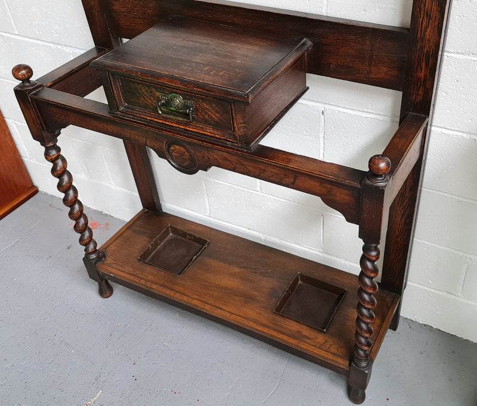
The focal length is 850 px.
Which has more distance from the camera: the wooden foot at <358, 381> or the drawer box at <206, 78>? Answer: the wooden foot
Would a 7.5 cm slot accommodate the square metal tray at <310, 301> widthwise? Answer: no
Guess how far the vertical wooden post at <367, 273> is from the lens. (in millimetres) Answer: ~1956 mm
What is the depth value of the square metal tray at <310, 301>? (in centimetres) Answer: ~241.1 cm
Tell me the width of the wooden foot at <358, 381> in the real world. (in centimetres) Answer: ~5.3 cm
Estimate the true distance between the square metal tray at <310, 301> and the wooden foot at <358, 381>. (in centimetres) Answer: ~29.0 cm
